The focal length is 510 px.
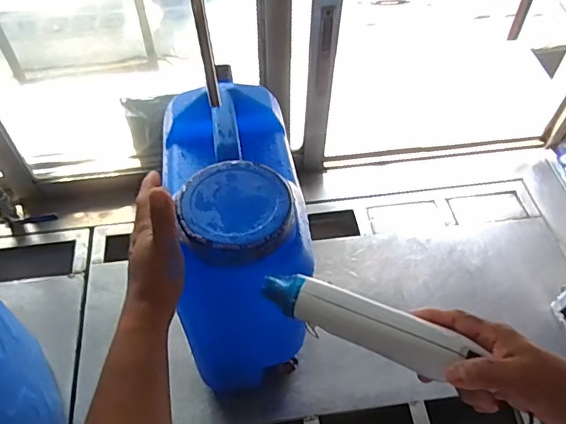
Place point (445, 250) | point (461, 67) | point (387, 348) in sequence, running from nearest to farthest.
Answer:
point (387, 348), point (445, 250), point (461, 67)

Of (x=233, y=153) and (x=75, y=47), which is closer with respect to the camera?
(x=233, y=153)

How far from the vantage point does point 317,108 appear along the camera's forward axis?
96.5 centimetres

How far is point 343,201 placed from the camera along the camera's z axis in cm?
105.5

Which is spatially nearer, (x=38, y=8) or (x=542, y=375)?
(x=542, y=375)

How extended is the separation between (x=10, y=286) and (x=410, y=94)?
1.132m

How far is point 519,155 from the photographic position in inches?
43.98

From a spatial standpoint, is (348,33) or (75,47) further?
(348,33)

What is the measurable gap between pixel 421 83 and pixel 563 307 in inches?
32.05

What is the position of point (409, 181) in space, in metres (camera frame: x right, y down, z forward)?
(0.270, -0.065, 1.086)

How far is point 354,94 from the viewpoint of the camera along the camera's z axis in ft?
5.035

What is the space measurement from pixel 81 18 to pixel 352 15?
1058 mm

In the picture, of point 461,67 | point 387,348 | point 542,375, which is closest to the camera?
point 542,375

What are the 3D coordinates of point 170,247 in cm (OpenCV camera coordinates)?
(-9.9, 3.1, 44.6)

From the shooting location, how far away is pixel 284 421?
2.590ft

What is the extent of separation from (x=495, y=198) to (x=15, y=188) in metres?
0.977

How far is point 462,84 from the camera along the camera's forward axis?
1.404m

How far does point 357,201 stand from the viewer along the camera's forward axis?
3.427 feet

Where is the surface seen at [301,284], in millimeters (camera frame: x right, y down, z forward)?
(18, 68, 479)

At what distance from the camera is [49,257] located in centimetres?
95.5

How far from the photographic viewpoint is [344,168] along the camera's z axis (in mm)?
1111

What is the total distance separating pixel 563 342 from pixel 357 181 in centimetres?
48.4

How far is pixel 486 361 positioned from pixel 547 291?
606 millimetres
